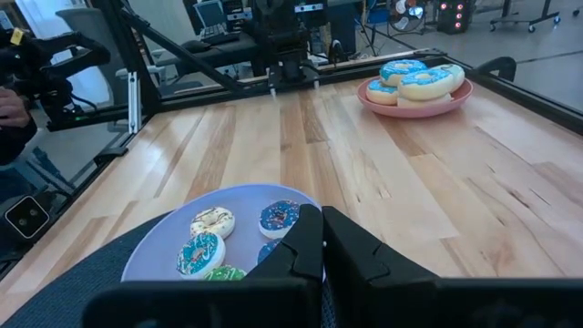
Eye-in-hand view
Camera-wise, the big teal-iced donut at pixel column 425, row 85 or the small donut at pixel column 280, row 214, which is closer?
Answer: small donut
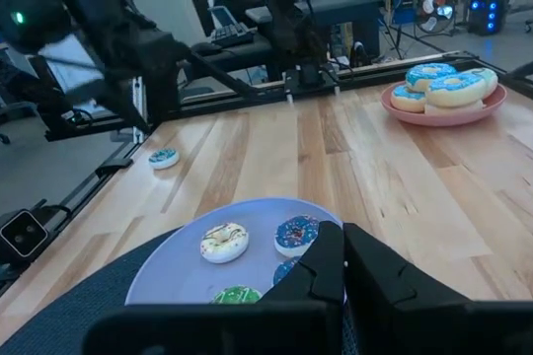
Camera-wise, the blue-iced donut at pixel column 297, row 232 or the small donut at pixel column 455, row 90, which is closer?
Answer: blue-iced donut
